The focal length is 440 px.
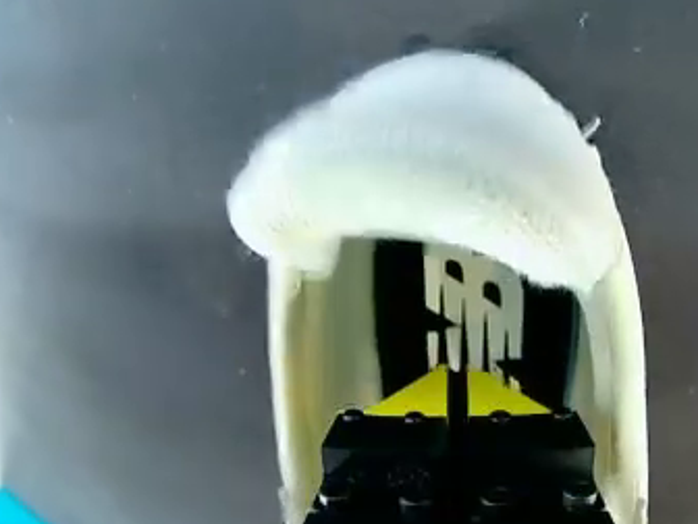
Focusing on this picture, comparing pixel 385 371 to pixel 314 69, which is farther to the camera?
pixel 314 69

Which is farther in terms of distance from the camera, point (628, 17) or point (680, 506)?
point (680, 506)

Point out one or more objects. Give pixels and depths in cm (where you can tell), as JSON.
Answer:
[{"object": "white shoe", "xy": [420, 159]}, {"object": "dark insole", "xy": [468, 306], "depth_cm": 12.0}]

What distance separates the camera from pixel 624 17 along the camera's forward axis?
0.12 m

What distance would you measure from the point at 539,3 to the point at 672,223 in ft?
0.32

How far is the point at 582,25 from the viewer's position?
12.7 centimetres

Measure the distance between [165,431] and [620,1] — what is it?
30.1 cm

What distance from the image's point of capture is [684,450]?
144 millimetres

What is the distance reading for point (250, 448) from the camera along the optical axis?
205 mm

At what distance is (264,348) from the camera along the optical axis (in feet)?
0.62

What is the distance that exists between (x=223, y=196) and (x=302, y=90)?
0.06 m

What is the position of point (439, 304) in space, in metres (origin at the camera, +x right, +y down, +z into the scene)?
(0.025, 0.012, 0.123)

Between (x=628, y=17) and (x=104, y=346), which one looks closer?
(x=628, y=17)

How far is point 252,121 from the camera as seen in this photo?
6.74 inches

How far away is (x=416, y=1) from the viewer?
14.3cm

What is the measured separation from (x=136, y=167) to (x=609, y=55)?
0.698 ft

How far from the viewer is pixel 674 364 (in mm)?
139

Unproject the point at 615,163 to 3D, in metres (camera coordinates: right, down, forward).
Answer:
(0.094, -0.034, 0.133)
